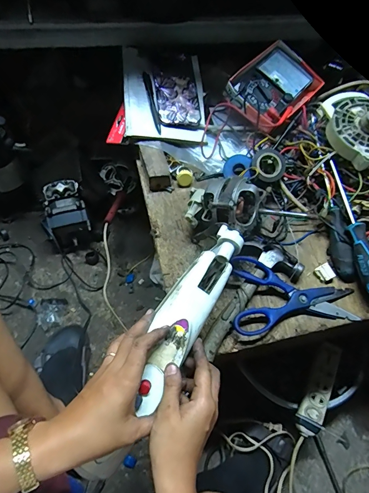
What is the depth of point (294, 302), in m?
0.486
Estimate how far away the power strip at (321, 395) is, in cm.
64.7
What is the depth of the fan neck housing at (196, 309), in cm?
42.6
